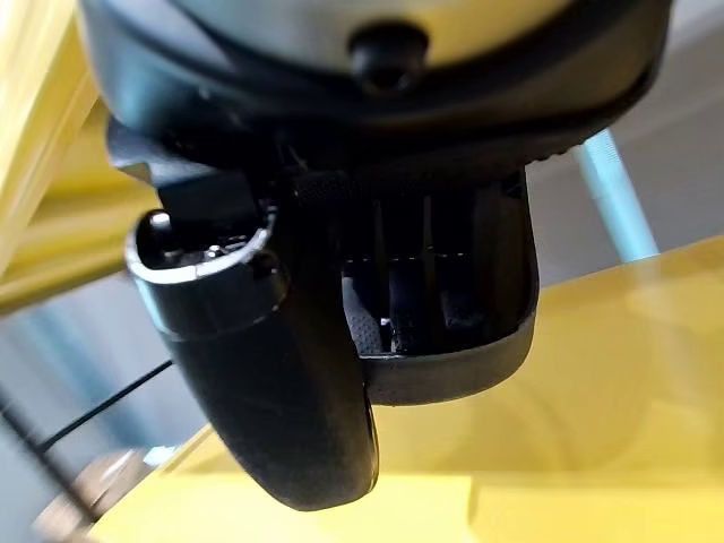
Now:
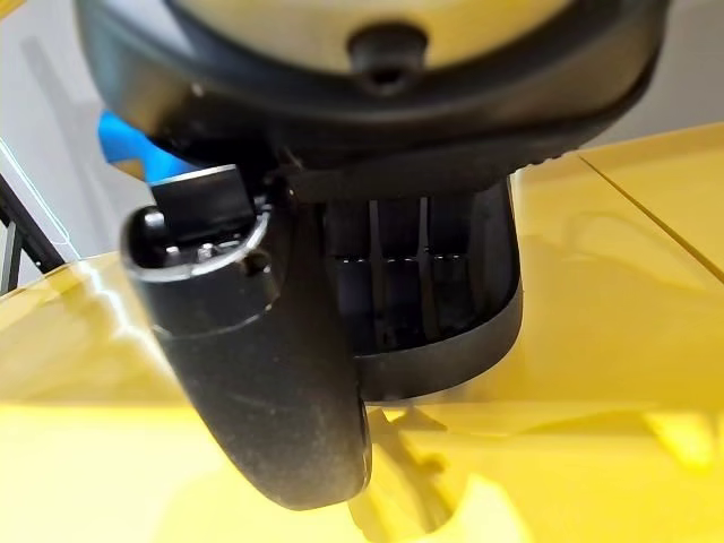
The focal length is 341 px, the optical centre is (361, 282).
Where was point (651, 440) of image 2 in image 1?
out of view
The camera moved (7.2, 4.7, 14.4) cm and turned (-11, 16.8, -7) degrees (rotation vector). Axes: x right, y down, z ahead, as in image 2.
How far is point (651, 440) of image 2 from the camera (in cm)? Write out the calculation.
In image 1: out of view, so can't triangulate
Estimated depth ≈ 12.6 cm
